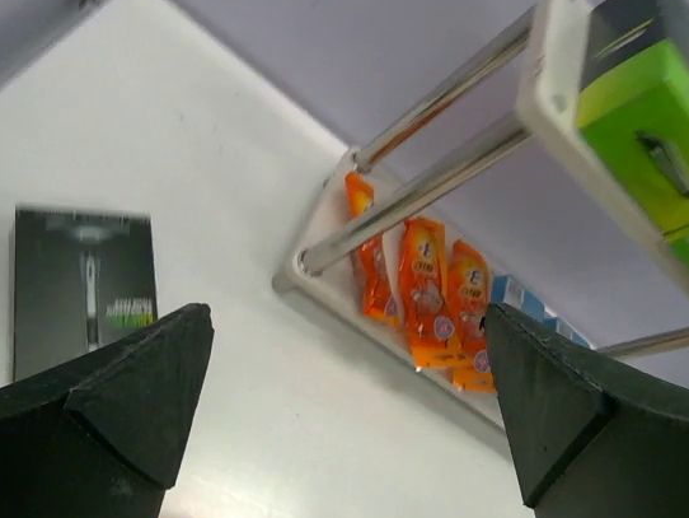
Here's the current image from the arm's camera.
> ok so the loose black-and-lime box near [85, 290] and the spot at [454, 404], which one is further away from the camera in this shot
My answer is the spot at [454, 404].
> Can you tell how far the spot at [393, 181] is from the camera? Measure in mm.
I'd say 596 mm.
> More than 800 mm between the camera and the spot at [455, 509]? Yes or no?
No.
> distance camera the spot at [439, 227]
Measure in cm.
Approximately 58.7 cm.
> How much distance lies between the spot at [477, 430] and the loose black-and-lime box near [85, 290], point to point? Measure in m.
Roughly 0.482 m in a straight line.
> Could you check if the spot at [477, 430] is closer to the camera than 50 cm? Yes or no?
No.
